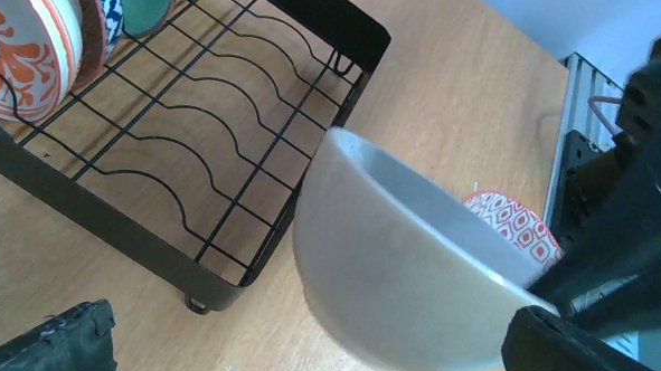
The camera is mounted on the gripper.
Which way, left or right, should the robot turn its wrist to bring the dish rack seen at (177, 158) to the middle of the picture?
Answer:
left
If you stood where the camera is, facing the same way, which way, left or right, would you turn your head to look straight at the bowl seen at (15, 20)?
Answer:
left
